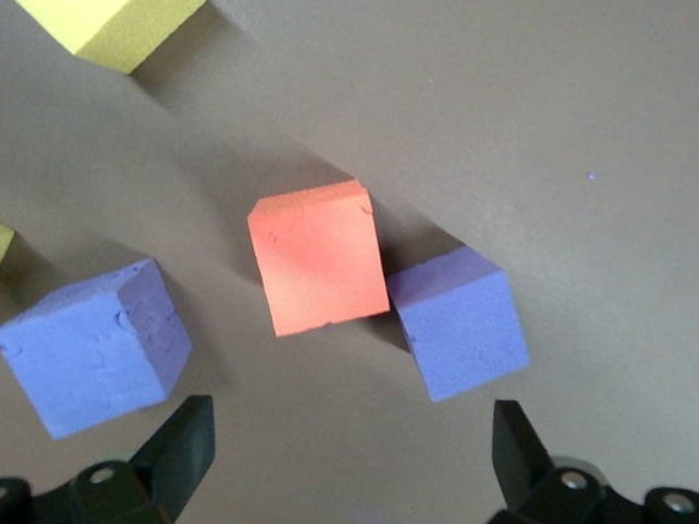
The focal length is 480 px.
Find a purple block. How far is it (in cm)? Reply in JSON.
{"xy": [451, 300], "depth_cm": 24.9}
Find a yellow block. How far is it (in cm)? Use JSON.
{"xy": [108, 0], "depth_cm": 19.5}
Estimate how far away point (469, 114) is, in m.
0.286
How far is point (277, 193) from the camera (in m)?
0.281
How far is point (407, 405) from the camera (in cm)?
32.6
